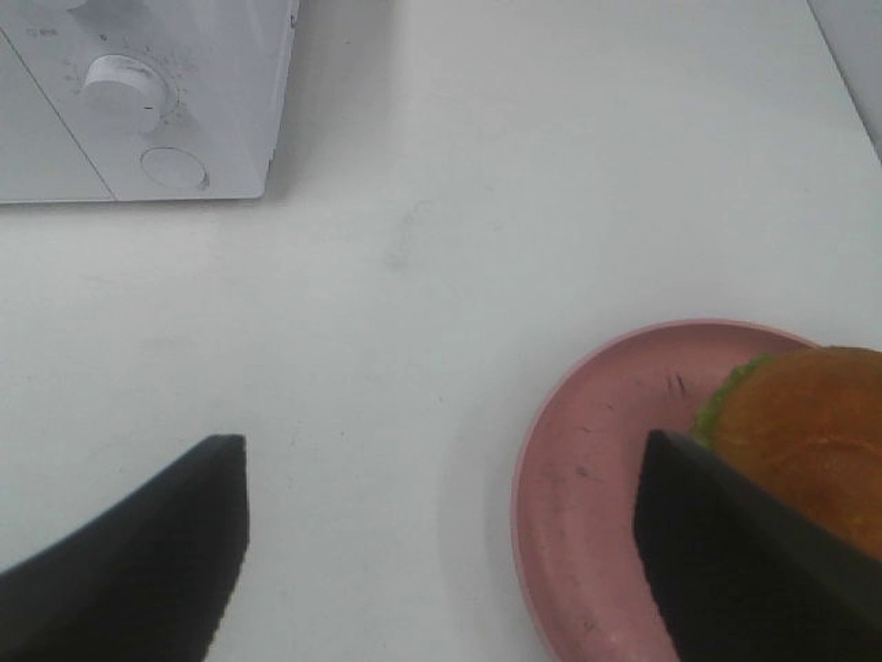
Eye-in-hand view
Relative to the gripper, the pink plate @ [593, 469] is on the right.
Measured along the approach axis, the fingertips are short of the pink plate @ [593, 469] by 19.4 cm.
To grasp the burger @ [813, 428], the jaws have to slide right.
The remaining forward travel before the fingers are even with the burger @ [813, 428] is 12.1 cm.
